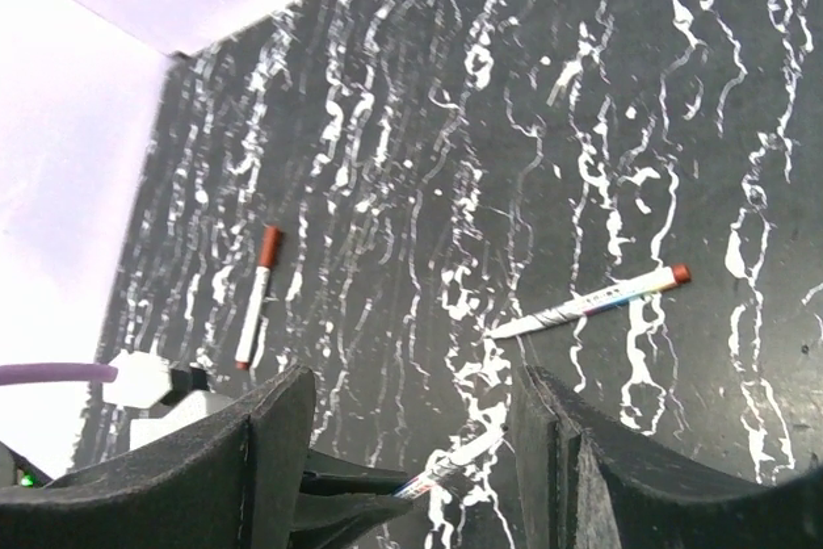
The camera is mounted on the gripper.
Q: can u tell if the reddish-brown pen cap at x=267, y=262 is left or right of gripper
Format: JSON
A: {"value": "left"}
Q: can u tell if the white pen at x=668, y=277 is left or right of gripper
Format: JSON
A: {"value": "right"}
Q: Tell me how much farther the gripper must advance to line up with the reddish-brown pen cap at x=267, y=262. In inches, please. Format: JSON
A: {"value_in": 12.2}
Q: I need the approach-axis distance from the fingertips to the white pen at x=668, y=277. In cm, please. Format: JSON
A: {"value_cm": 13.4}
